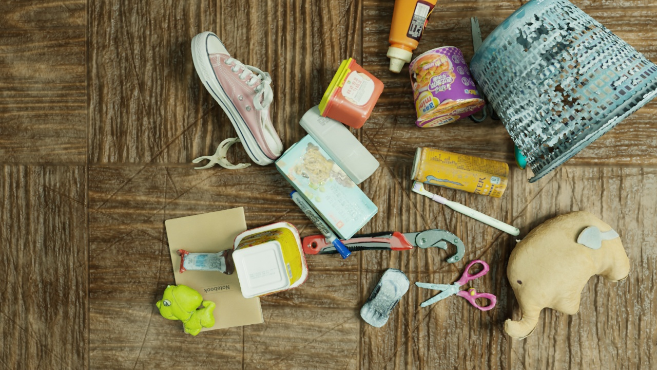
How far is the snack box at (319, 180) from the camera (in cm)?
78.2
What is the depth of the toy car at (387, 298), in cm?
79.2
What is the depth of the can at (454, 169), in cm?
76.0
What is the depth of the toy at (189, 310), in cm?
82.3
